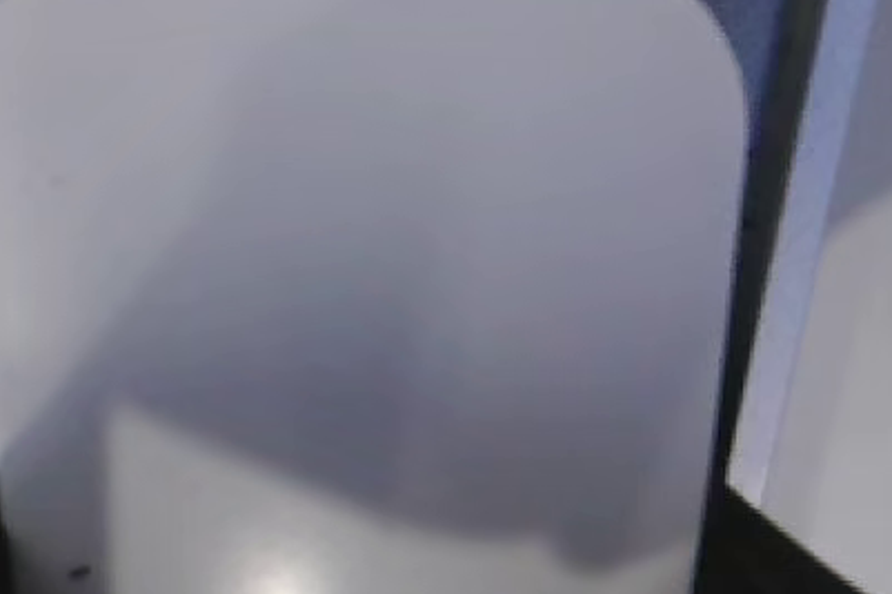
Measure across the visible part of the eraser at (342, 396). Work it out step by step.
Real span ≈ 6.3 cm
Opposite edges: (1, 396), (715, 396)
Span in pixels = 715 − 1 = 714 px
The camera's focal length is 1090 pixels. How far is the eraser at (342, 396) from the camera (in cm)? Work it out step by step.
Distance = focal length × real span ÷ span in pixels = 1090 × 6.3 ÷ 714 = 9.6 cm
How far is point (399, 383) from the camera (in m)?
0.096
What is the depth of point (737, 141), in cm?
8.9
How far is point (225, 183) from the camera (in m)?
0.090
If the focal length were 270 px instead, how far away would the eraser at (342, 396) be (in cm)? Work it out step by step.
Distance = focal length × real span ÷ span in pixels = 270 × 6.3 ÷ 714 = 2.4 cm
